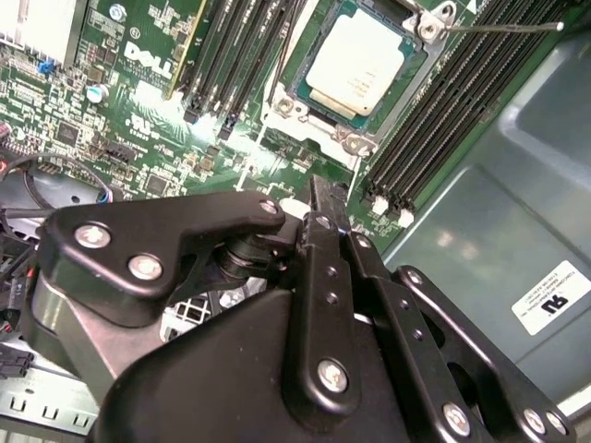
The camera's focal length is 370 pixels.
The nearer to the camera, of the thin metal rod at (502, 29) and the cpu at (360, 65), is the thin metal rod.
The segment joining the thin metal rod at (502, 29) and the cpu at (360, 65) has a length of 2.7 inches.
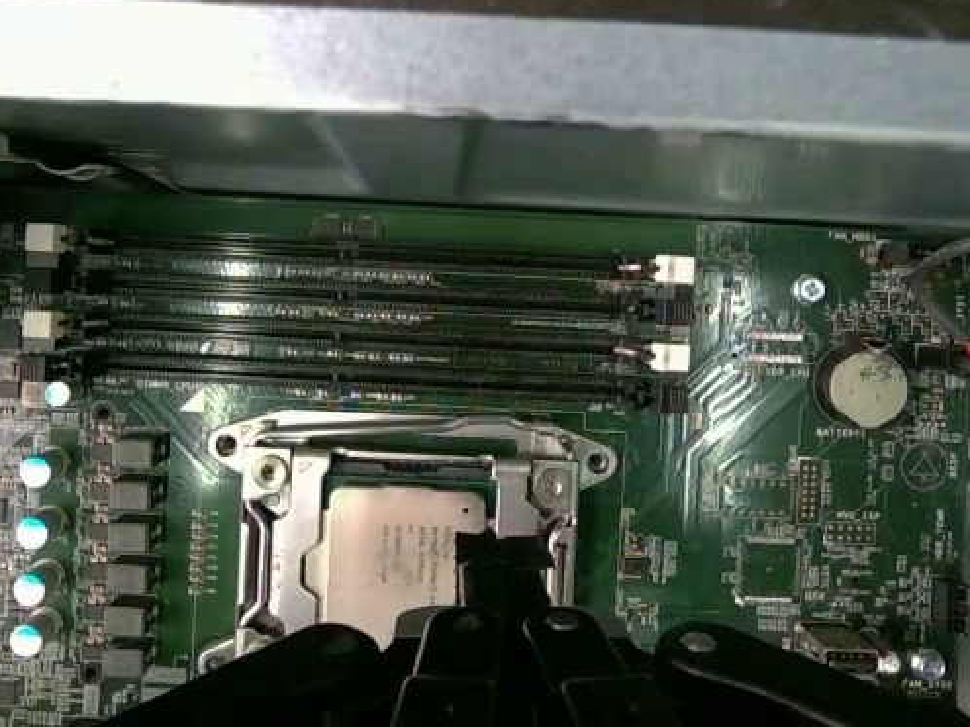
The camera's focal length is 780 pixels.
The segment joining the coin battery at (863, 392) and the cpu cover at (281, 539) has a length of 5.9 inches.
